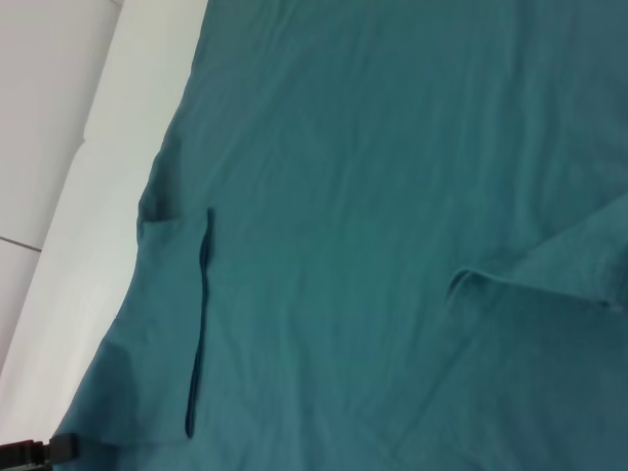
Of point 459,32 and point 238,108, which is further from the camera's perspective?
point 238,108

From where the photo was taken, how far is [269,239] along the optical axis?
447 millimetres

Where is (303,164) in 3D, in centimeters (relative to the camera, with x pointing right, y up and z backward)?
(-0.8, 5.1, -44.6)

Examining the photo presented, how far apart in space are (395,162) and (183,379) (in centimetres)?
22.8

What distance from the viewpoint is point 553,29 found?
12.62 inches

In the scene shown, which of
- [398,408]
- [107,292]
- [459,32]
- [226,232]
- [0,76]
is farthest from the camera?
[0,76]

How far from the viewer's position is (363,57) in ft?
1.429

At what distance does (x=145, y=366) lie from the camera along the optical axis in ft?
1.645

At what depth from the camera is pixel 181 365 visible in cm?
47.1

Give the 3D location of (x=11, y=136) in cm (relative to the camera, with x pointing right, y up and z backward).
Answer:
(-39.9, 13.0, -83.3)

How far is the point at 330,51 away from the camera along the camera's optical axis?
470mm

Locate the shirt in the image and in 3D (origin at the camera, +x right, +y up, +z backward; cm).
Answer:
[395,194], at (4.8, 2.4, -36.6)

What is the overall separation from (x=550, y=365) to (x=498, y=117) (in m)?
0.134

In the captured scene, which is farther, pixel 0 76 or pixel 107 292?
pixel 0 76

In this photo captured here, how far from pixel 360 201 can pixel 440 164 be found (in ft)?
0.198

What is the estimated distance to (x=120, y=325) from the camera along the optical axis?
53.3 cm

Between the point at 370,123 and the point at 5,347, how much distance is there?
64.8cm

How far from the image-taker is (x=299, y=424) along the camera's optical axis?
361mm
